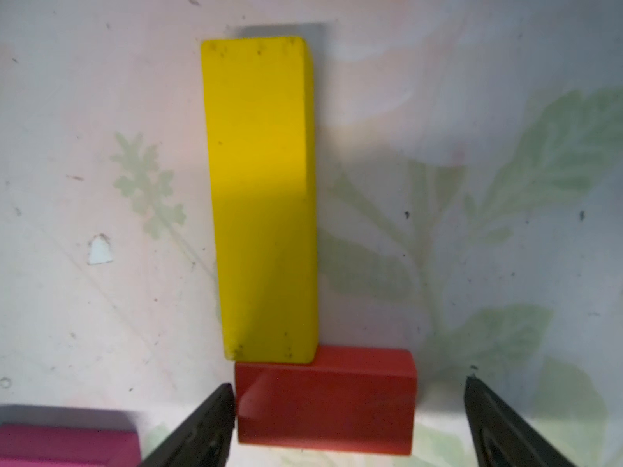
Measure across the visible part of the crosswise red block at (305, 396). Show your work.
Physical size ≈ 5.9 cm
Edge pixels: (236, 392), (415, 403)
Size in the image = sqrt((415 - 236)^2 + (403 - 392)^2) = 179 px
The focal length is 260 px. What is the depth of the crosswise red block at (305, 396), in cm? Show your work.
Distance from the camera = focal length * physical size / size in the image = 260 * 5.9 / 179 = 8.6 cm
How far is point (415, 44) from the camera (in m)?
0.082
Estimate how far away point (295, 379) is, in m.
0.086
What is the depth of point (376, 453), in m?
0.087
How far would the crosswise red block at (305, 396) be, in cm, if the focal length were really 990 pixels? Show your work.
Distance from the camera = focal length * physical size / size in the image = 990 * 5.9 / 179 = 32.6 cm
